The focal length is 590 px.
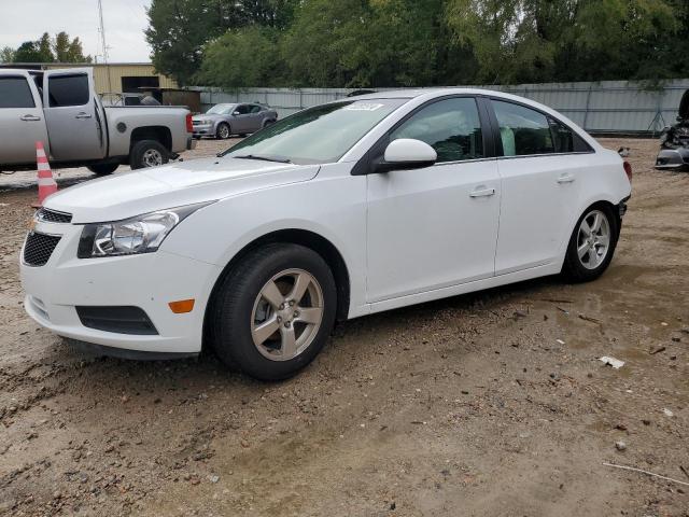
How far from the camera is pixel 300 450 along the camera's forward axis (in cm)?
273

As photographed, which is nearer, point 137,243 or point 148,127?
point 137,243

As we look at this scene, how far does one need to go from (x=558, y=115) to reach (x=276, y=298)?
299 centimetres

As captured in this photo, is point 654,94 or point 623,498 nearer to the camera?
point 623,498

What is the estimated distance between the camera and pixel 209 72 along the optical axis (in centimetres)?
4462

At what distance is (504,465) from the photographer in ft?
8.54

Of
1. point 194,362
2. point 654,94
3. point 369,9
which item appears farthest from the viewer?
point 369,9

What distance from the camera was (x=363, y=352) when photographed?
3736 millimetres

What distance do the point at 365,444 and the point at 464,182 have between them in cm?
191

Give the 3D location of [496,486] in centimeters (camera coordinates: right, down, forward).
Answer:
(63, 95, 247)

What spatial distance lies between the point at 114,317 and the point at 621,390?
2.71 meters

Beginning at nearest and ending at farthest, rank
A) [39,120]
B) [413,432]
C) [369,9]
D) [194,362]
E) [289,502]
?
[289,502], [413,432], [194,362], [39,120], [369,9]

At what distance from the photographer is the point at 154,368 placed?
3.47 metres

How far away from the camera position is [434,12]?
32.8 m

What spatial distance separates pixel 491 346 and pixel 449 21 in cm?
2692

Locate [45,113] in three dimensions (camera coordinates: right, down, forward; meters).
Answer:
(-4.94, -2.40, 9.83)

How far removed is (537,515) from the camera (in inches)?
90.8

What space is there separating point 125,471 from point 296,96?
36018 millimetres

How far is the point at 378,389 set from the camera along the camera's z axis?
3281 mm

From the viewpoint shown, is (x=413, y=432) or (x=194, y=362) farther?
(x=194, y=362)

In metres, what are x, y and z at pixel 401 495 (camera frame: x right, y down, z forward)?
(0.23, 0.96, 2.41)

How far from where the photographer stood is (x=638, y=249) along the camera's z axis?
6.24 metres

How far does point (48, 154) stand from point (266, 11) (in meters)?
50.4
